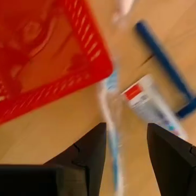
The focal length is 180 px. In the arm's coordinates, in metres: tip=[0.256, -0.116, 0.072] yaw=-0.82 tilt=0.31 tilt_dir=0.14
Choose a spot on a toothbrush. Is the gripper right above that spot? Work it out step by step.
Toothbrush: at (109, 109)
Going straight down, the gripper lands at: (105, 110)
Error right in the picture ~ 0.004 m
Error up in the picture ~ 0.000 m
Picture right, in the arm's axes = (cos(yaw), sin(yaw)) = (cos(-0.82), sin(-0.82)) = (0.682, -0.731)
Picture up, in the arm's axes = (-sin(yaw), cos(yaw)) = (0.731, 0.682)
Move = error right * picture right + error up * picture up = 0.004 * (0.682, -0.731) + 0.000 * (0.731, 0.682) = (0.003, -0.003) m
Target = tip + move = (0.256, -0.116) + (0.003, -0.003) = (0.259, -0.119) m
Distance to move = sqrt(0.003**2 + (-0.003)**2) = 0.004 m
Lined up (within 0.02 m)? 0.004 < 0.02, so yes
